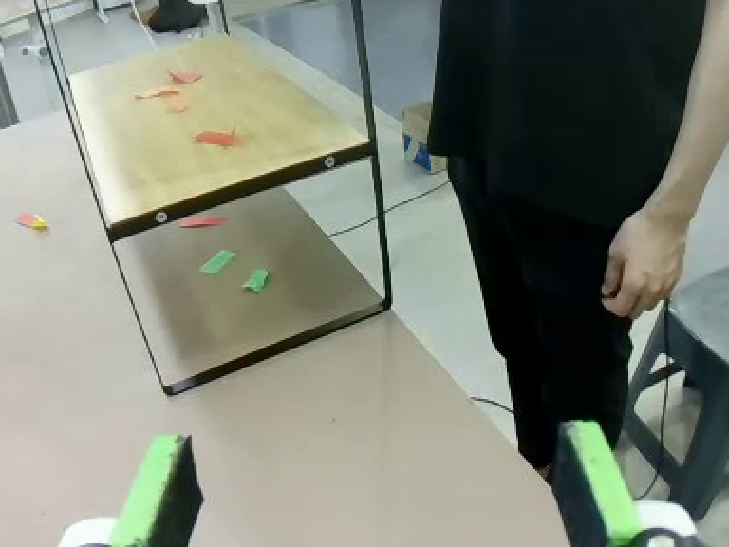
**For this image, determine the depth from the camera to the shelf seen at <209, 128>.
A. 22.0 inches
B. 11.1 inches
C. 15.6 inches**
A

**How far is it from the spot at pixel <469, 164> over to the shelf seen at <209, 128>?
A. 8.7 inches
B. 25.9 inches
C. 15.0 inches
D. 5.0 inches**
C

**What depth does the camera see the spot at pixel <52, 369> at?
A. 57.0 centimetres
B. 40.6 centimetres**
A

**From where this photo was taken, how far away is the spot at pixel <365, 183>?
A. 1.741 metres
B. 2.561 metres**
B

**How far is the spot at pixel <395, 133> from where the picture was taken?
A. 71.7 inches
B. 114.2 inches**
B

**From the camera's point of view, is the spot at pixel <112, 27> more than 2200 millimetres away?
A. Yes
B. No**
A

